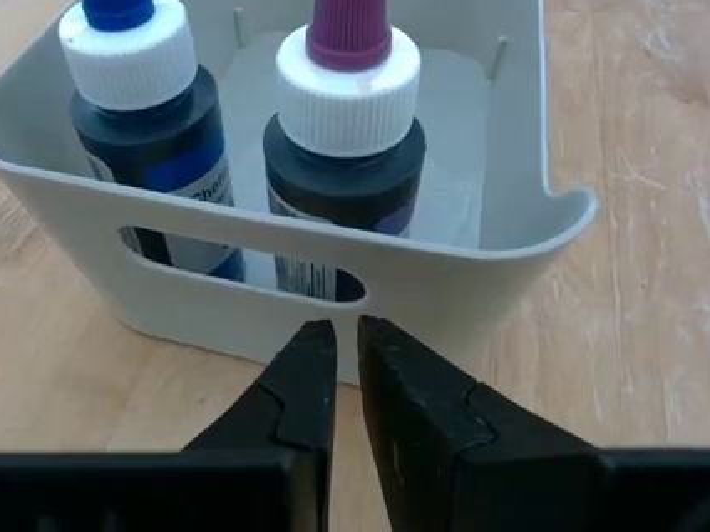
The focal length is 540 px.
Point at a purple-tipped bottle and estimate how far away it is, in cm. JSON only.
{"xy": [347, 114], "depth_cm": 9.9}
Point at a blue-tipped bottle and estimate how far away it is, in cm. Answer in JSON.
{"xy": [139, 97], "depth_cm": 11.4}
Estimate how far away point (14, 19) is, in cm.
31.1
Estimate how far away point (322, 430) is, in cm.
6.4
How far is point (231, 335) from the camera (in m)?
0.16
